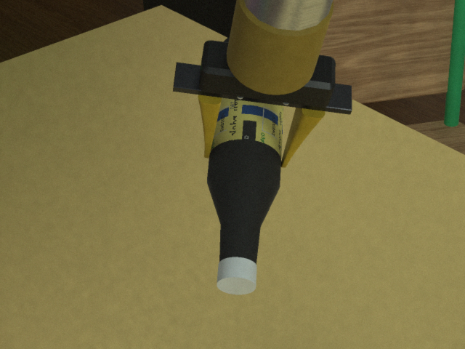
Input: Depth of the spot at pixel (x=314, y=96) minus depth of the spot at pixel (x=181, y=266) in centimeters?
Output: -31
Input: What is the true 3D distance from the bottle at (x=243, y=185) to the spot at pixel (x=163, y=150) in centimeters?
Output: 46
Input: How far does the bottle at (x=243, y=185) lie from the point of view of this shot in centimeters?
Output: 73
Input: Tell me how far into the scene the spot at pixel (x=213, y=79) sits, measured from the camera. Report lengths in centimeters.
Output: 66
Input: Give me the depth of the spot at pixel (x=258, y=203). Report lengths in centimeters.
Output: 73
